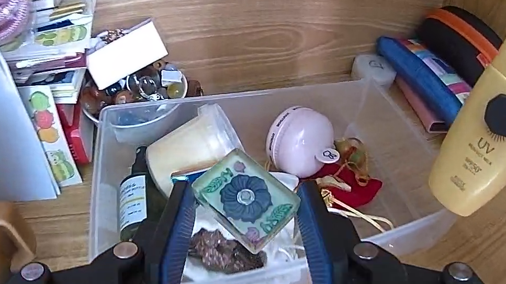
(1) The green bottle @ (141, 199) stays put; to reach it, must the dark flower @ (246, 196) move farther from the camera or closer to it?
Solution: farther
(2) Is the dark flower on the right-hand or left-hand side of the green bottle in this picture?
Solution: right
(3) The dark flower narrower than 30 mm?
Solution: yep
